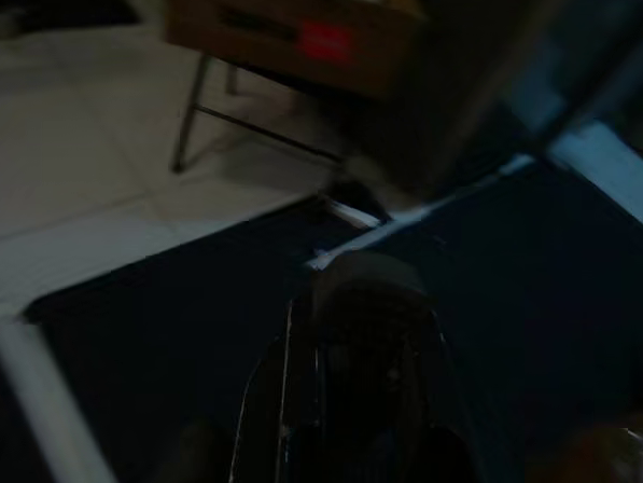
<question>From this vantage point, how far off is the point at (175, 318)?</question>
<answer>Roughly 85.6cm from the viewpoint.</answer>
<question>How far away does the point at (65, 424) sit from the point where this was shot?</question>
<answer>It's 70.0cm away.</answer>
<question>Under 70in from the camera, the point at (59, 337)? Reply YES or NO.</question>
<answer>YES</answer>
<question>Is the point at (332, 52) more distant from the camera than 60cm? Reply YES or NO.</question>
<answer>YES</answer>
